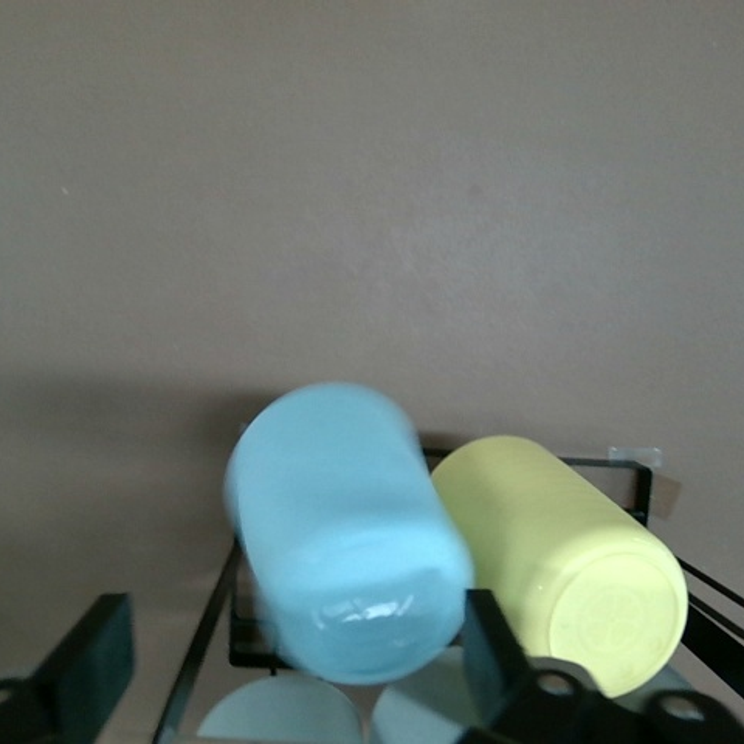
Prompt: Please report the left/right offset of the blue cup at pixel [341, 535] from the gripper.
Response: 1.1 cm right

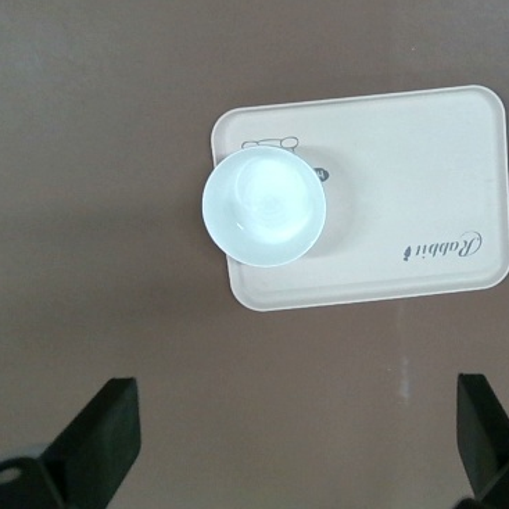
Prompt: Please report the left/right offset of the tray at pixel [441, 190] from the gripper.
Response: 12.4 cm right

